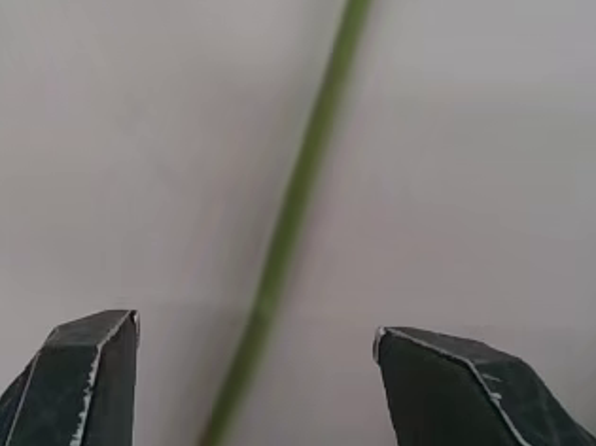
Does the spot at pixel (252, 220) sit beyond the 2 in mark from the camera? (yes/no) Yes
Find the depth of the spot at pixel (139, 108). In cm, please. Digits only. 13.6
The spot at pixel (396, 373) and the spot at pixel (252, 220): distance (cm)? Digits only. 4.4
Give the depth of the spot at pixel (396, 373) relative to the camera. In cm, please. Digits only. 9.5
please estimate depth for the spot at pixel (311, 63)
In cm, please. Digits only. 13.9
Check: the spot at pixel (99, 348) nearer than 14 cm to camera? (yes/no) Yes
